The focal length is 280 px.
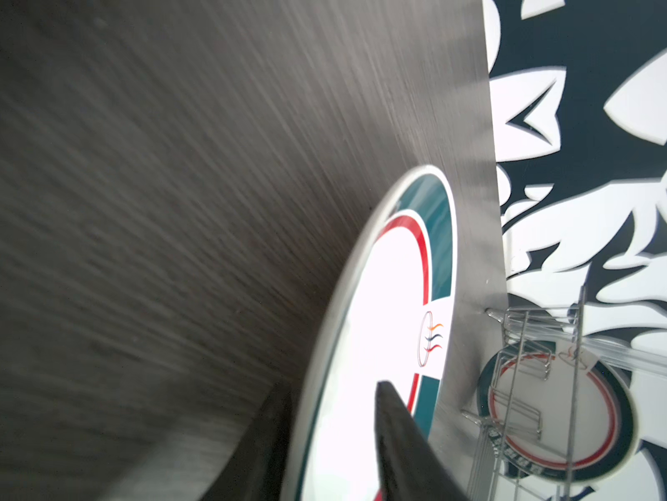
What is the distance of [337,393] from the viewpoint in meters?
0.13

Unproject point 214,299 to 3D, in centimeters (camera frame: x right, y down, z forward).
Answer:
(-3.9, 1.5, 9.1)

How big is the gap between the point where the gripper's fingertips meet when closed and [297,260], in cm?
5.1

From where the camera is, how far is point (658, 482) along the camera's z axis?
549 millimetres

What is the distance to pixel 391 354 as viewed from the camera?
179mm

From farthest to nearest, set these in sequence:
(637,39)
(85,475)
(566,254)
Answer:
(566,254)
(637,39)
(85,475)

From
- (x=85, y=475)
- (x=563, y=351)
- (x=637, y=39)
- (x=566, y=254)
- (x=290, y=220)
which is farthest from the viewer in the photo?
(x=566, y=254)

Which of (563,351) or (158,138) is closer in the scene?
(158,138)

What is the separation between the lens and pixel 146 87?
0.07m

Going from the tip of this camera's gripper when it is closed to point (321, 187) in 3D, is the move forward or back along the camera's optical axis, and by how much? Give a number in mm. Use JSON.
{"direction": "forward", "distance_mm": 28}

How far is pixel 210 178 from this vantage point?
0.09 meters

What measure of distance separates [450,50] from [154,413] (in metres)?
0.28

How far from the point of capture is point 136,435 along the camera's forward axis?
0.258 feet

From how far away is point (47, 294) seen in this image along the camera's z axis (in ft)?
0.20

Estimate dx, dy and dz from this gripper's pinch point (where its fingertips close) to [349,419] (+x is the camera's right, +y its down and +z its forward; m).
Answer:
(0.010, 0.032, 0.049)

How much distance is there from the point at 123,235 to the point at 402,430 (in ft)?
0.28

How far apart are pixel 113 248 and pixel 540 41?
1.398 ft

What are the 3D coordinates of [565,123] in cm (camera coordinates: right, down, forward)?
(29.8, -15.2, 35.6)

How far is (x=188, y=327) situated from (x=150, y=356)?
11 mm

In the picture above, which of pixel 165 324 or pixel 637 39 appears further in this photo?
pixel 637 39

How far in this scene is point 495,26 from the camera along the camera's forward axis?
308 millimetres

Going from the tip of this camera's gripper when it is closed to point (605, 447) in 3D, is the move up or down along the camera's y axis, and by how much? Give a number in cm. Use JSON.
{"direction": "down", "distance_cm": 16.4}

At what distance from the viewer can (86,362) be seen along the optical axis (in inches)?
2.66

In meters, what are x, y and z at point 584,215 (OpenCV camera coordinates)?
(0.398, -0.053, 0.446)

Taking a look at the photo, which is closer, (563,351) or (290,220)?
(290,220)

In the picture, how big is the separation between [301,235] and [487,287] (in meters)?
0.41

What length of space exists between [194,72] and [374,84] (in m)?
0.10
